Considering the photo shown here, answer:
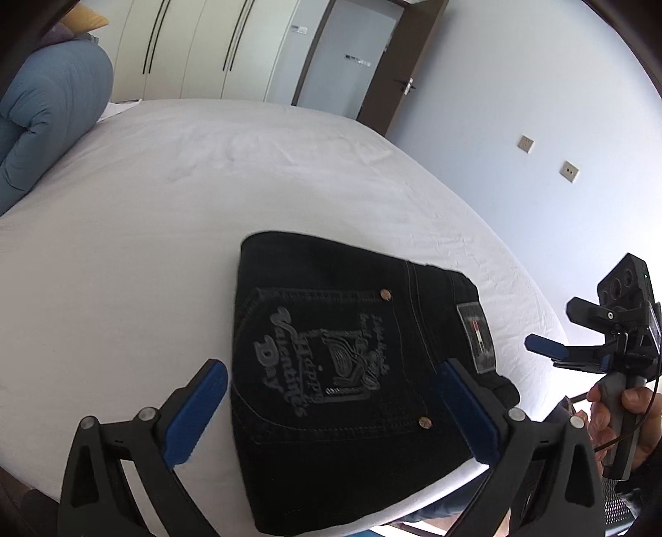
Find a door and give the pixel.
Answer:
(343, 57)

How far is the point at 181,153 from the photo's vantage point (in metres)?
0.444

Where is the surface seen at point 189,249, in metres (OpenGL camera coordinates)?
(-0.169, 0.043, -0.269)

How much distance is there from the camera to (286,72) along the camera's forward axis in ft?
6.305

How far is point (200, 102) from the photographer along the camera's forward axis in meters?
0.941

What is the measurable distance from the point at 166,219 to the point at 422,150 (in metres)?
2.033

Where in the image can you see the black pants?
[343,372]

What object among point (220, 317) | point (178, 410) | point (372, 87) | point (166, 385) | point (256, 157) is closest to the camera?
point (178, 410)

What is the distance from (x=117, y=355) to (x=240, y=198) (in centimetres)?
29.7

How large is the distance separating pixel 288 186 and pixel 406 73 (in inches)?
87.15

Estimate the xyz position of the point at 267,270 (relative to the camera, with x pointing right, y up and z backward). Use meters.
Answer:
(-0.059, 0.014, -0.232)

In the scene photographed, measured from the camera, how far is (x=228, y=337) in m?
0.213

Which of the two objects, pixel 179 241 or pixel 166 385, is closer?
pixel 166 385

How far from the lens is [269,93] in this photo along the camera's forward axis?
5.814 ft

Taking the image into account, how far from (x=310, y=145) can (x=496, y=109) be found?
135.3 cm

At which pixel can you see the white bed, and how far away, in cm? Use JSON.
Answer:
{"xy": [187, 186], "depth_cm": 35.8}

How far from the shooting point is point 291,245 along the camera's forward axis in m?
0.259

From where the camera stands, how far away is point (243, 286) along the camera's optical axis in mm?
218

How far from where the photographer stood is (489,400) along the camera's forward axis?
0.071m
